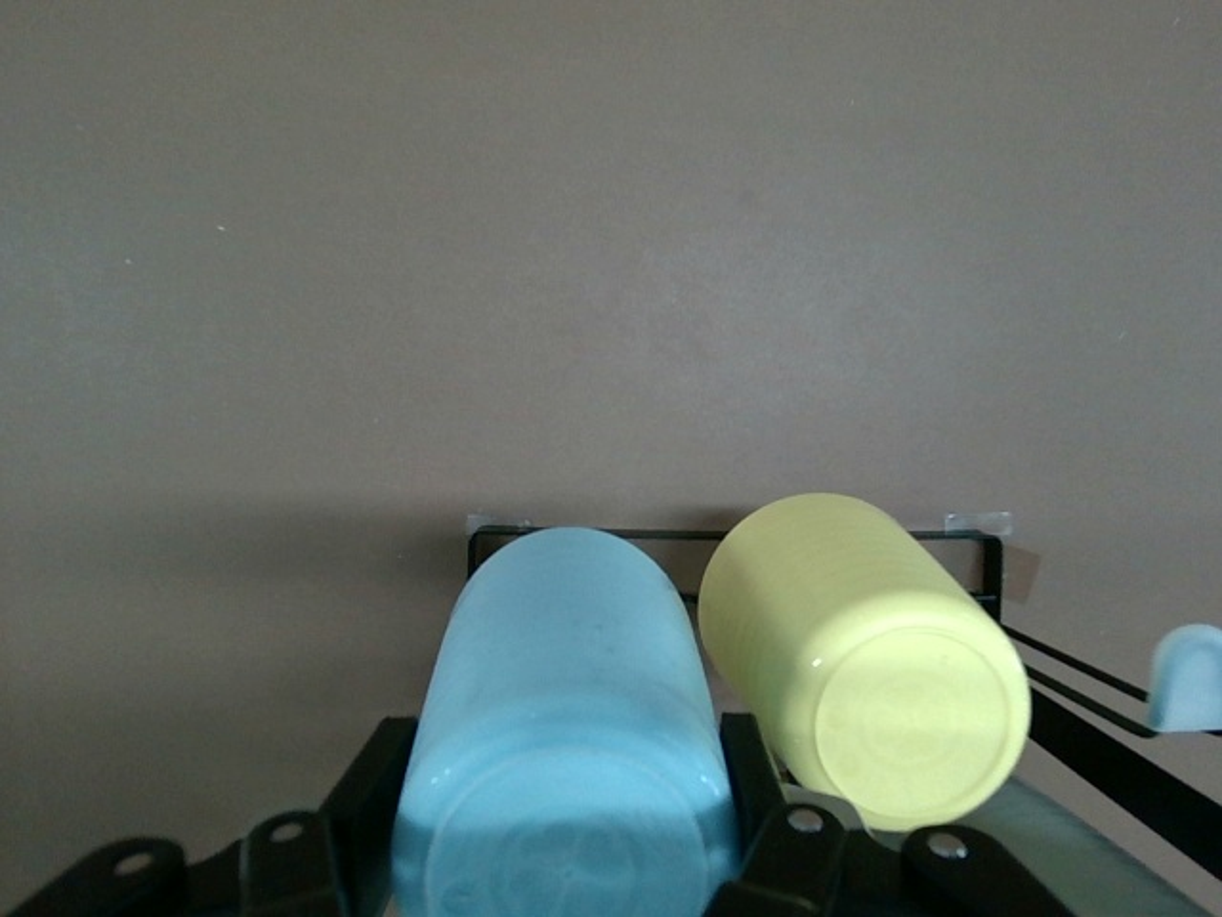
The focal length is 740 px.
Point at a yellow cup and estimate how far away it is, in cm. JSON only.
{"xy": [869, 650], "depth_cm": 16.9}
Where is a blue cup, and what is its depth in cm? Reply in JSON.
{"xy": [568, 736], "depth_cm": 11.9}
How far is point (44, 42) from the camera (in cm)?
29.6
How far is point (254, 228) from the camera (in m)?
0.305
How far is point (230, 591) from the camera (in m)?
0.315
